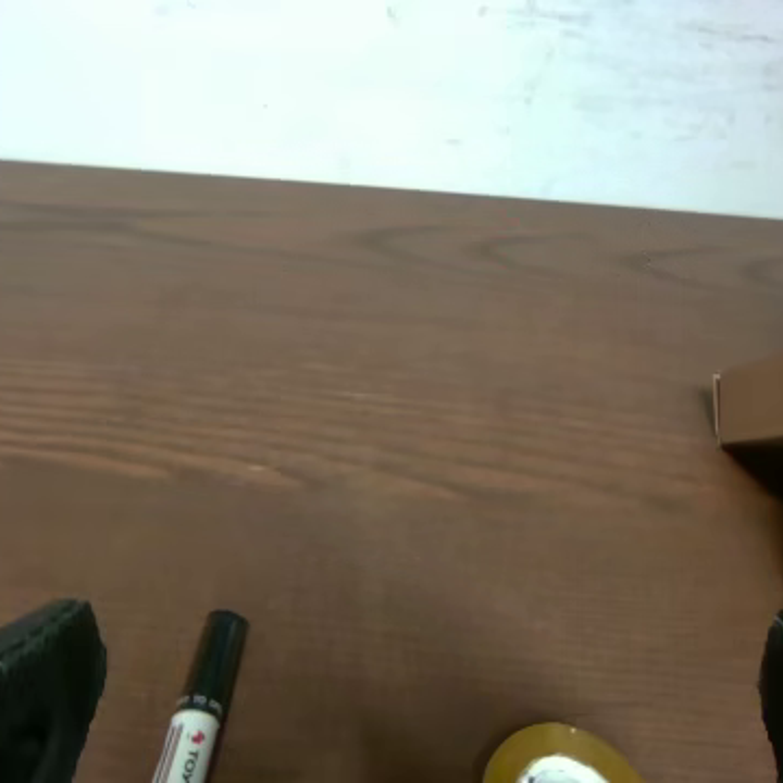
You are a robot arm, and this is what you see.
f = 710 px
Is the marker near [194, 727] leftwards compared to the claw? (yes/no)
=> Yes.
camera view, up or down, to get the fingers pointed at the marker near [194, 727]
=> Down.
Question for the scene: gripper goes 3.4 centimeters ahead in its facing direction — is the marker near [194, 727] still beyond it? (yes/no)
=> Yes.
